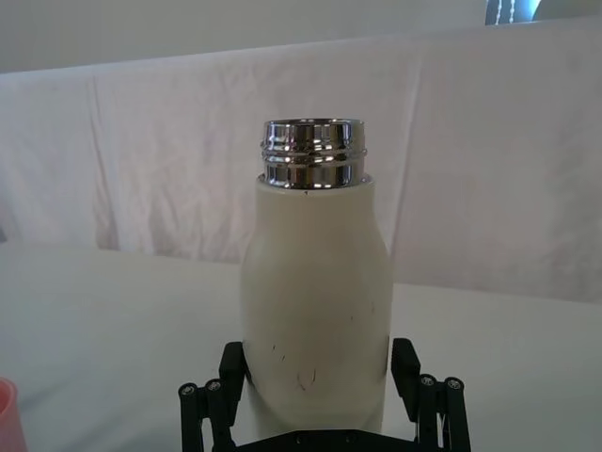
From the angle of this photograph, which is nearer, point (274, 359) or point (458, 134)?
point (274, 359)

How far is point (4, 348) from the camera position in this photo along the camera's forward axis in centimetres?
39.3

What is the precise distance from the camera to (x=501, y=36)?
0.415 metres

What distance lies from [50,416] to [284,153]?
0.318 metres

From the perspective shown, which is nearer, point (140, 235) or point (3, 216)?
point (140, 235)

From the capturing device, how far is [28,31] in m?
0.933

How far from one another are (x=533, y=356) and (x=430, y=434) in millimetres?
269

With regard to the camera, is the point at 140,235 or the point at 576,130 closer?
the point at 576,130

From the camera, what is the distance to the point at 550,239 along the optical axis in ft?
1.519

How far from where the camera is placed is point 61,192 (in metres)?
0.717

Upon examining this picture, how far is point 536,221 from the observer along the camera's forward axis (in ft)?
1.514

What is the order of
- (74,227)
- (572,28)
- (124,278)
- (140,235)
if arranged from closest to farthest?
(572,28)
(124,278)
(140,235)
(74,227)

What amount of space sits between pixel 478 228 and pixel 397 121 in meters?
0.175

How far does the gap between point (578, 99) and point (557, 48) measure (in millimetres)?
61

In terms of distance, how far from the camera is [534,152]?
43.9 cm

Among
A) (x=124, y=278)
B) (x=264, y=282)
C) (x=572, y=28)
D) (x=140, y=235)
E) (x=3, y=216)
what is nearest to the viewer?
(x=264, y=282)

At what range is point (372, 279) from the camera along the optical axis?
0.143 m

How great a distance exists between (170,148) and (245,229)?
0.181m

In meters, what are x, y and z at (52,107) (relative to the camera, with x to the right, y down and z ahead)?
(-0.454, -0.223, 0.660)

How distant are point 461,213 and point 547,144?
0.125 meters

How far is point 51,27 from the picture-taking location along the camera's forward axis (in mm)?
909

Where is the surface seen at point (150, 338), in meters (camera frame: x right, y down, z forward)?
(-0.167, 0.115, 0.399)

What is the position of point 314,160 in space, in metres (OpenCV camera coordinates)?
(0.003, -0.025, 0.129)
